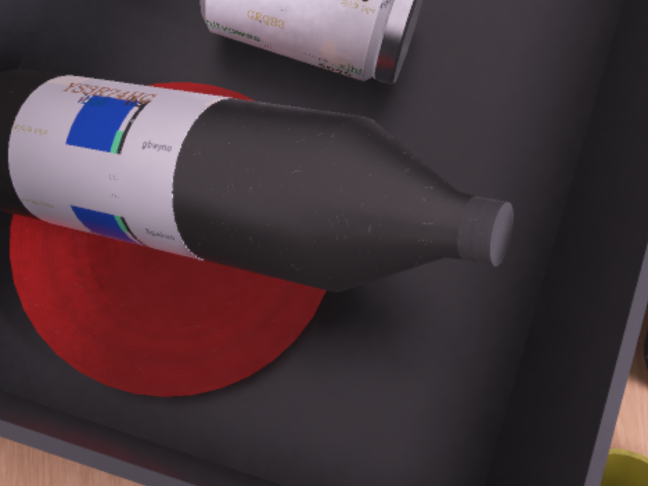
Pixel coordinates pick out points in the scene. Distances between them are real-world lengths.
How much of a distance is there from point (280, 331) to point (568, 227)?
19.6 cm

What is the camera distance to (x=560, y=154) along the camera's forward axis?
1.968 ft

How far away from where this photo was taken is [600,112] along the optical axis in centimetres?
57.3

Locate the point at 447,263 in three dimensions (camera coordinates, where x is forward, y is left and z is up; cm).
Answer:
(58.2, -8.4, -1.4)

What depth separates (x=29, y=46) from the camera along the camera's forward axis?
62.1cm

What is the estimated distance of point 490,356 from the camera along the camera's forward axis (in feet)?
1.860

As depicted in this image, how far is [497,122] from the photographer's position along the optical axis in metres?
0.606

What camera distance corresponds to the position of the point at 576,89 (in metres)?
0.611

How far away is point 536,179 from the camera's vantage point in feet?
1.954

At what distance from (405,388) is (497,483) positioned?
8.8 cm

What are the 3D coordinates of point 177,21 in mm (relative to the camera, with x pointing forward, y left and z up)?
(625, 102, 156)

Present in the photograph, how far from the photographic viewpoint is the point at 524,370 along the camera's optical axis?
54.2 centimetres

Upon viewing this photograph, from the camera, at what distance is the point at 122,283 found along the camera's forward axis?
0.573 meters

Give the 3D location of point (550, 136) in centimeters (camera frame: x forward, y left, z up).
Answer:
(60.3, -15.8, 7.4)

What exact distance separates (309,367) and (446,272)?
111 mm
